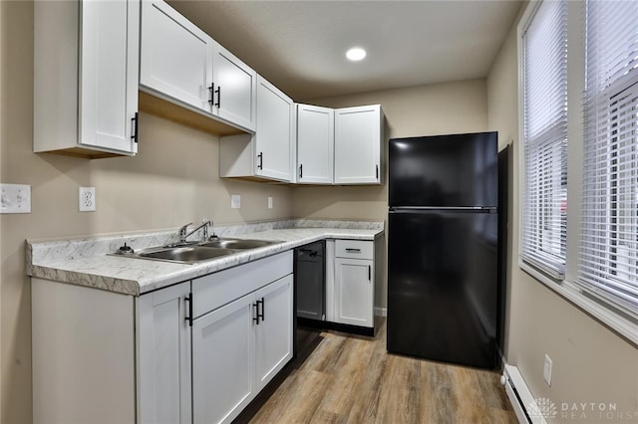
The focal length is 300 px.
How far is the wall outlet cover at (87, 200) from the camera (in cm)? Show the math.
Endpoints: (87, 186), (87, 211)
Real size: about 12.0 cm
Apparent size = 211 - 186 = 25 px
Distance = focal length * real size / apparent size = 300 * 12.0 / 25 = 144.0 cm
